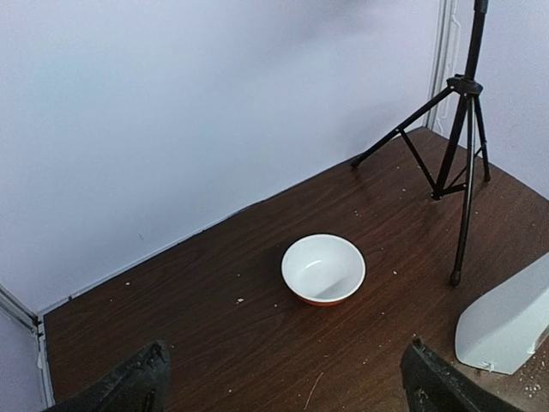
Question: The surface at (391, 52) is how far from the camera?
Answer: approximately 58.6 centimetres

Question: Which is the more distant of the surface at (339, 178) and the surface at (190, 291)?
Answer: the surface at (339, 178)

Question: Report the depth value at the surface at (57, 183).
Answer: approximately 34.0 centimetres

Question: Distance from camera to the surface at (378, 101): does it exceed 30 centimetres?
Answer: yes

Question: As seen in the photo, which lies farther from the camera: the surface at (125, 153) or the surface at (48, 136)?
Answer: the surface at (125, 153)

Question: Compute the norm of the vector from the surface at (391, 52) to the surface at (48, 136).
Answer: approximately 71.1 centimetres

